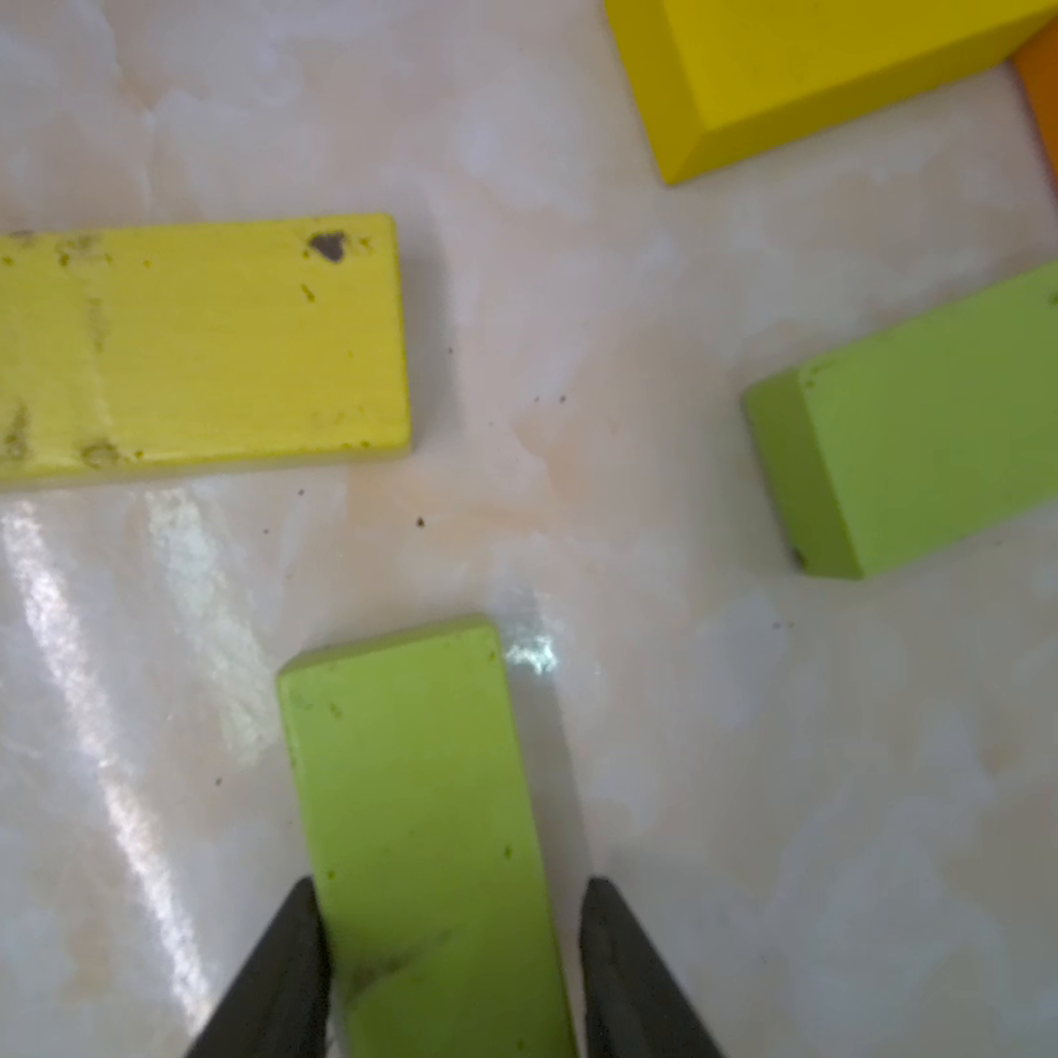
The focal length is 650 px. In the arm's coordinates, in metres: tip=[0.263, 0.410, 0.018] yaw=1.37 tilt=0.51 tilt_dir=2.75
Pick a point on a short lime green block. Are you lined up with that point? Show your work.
Short lime green block: pixel (426, 874)
Where the gripper would land: (471, 933)
Offset right in the image ≈ -0.008 m
Offset up in the image ≈ 0.013 m
Image right, in the arm's axes = (cos(yaw), sin(yaw)) = (cos(1.37), sin(1.37)) = (0.199, 0.980)
Image up, in the arm's axes = (-sin(yaw), cos(yaw)) = (-0.980, 0.199)
Move = offset right × image right + offset up × image up = -0.008 × (0.199, 0.980) + 0.013 × (-0.980, 0.199) = (-0.014, -0.005) m
Target = tip + move = (0.263, 0.410) + (-0.014, -0.005) = (0.249, 0.405) m
Distance to move = √((-0.014)² + (-0.005)²) = 0.015 m
Lined up (within 0.02 m)? 0.015 < 0.02, so yes
